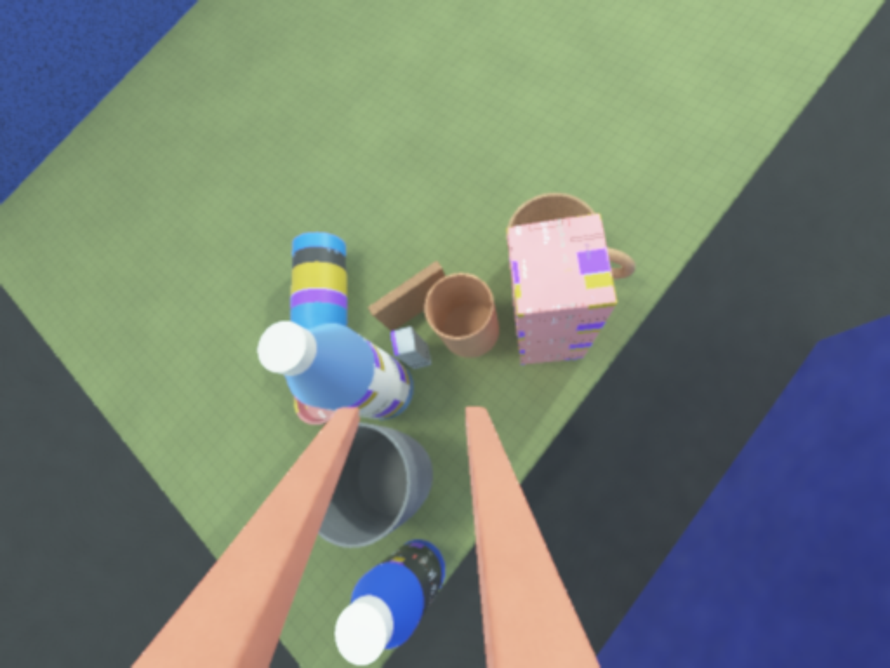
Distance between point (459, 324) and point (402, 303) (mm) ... 63
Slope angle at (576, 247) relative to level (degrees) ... 0
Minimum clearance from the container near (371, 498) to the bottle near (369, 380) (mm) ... 10
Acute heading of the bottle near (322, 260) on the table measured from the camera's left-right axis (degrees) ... 85
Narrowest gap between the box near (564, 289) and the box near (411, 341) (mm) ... 86
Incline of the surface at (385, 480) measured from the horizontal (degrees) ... 0
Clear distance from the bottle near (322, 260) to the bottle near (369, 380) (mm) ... 20
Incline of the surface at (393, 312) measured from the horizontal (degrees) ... 89
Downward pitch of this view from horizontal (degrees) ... 71
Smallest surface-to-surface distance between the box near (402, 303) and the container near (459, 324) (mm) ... 17
